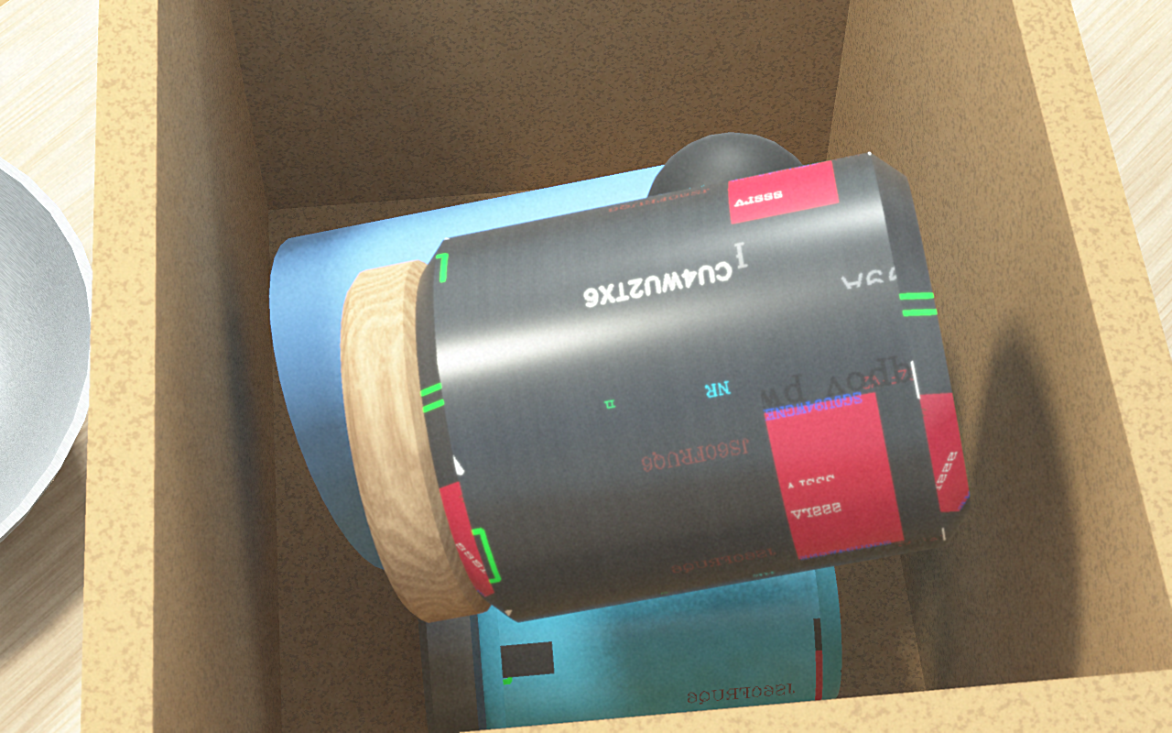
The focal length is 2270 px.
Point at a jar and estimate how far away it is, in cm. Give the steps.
Position in the image: (655, 397)
Opposite edges: (354, 460), (942, 342)
Size in the image = √((942 − 354)² + (460 − 342)²) = 600 px
True size ≈ 11.1 cm
Depth = focal length × true size ÷ size in the image = 2270 × 11.1 ÷ 600 = 42.0 cm
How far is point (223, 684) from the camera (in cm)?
48.9
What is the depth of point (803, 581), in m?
0.572
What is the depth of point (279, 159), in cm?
68.8
